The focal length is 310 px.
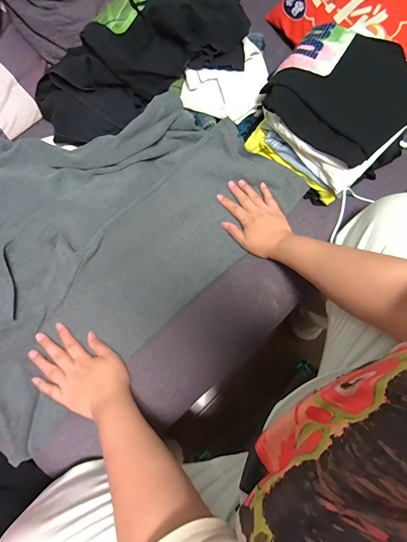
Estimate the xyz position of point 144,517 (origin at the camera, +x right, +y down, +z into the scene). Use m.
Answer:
(-0.057, 0.237, 0.318)

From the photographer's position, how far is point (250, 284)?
591 millimetres

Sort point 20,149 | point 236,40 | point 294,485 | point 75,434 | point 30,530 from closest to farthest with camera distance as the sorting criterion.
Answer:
point 294,485
point 30,530
point 75,434
point 20,149
point 236,40

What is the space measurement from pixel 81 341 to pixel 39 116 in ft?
1.540

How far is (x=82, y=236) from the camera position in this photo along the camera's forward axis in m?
0.553

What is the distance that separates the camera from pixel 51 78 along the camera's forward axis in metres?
0.574

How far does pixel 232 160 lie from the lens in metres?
0.645

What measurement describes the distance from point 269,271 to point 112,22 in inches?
21.06

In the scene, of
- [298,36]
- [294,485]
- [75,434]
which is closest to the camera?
[294,485]

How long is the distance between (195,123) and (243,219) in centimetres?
24.1

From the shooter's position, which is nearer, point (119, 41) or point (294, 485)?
point (294, 485)

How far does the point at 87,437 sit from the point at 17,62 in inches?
27.93

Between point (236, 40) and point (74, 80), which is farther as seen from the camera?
point (236, 40)

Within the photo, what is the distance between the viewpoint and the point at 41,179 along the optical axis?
526mm

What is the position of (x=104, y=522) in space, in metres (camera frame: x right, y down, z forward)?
(-0.110, 0.278, 0.365)

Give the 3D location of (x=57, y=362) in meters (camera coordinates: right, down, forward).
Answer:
(-0.242, 0.149, 0.525)

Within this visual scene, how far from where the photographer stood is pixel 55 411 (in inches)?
19.85

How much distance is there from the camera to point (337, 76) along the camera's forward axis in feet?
1.706

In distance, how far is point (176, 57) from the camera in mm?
614

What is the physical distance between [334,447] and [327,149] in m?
0.452

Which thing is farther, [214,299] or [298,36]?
[298,36]

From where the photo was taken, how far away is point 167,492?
0.338 m

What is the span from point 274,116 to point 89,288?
455mm
